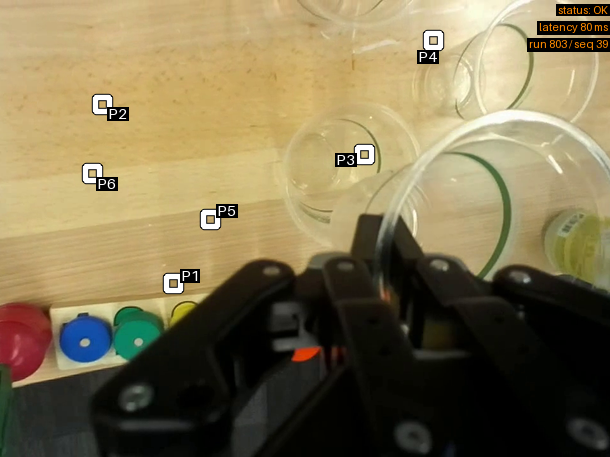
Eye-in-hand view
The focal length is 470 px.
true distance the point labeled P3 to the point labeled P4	4 inches
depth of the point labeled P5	15 inches
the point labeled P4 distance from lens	16 inches
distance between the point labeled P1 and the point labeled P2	6 inches
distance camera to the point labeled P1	16 inches
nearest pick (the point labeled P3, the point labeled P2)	the point labeled P2
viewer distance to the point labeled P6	14 inches
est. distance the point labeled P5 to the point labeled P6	4 inches
